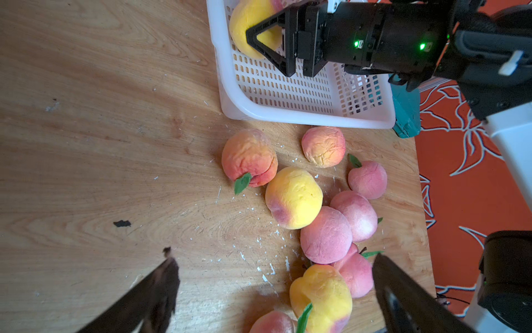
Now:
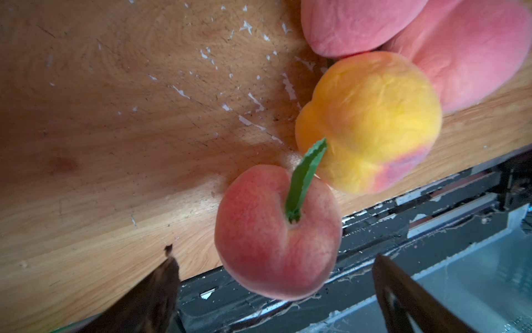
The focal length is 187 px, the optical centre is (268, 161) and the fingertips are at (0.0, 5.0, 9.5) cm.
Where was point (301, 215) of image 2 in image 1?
out of view
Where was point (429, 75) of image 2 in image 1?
[346, 279]
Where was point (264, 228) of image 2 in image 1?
out of view
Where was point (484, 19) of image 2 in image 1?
[360, 265]
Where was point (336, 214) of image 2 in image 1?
out of view
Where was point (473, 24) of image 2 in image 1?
[357, 265]
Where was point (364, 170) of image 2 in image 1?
[327, 323]
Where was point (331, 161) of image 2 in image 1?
[313, 315]
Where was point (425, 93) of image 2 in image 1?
[347, 291]
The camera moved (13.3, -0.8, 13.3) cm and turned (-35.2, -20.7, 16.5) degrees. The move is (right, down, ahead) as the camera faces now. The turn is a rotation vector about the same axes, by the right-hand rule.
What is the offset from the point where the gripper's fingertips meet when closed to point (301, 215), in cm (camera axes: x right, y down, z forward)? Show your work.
Match in image 1: out of view, so can't triangulate
Depth ~ 10.9 cm
Right of the camera ~ 1.9 cm
Down from the camera ~ 2.9 cm
Offset = (right, down, depth) - fingertips = (1.9, 2.9, 10.9) - (0.0, 5.0, 9.5) = (1.9, -2.1, 1.4) cm
Would closing now pinch that exact spot? no
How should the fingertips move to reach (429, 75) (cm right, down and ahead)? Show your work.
Match in image 1: (346, 279)
Lens distortion: small, but non-square pixels can throw off triangulation
Depth ~ 11.2 cm
Right of the camera ~ 9.7 cm
Down from the camera ~ -4.9 cm
Offset = (right, down, depth) - fingertips = (9.7, -4.9, 11.2) - (0.0, 5.0, 9.5) = (9.7, -9.9, 1.7) cm
Would closing now pinch that exact spot? no
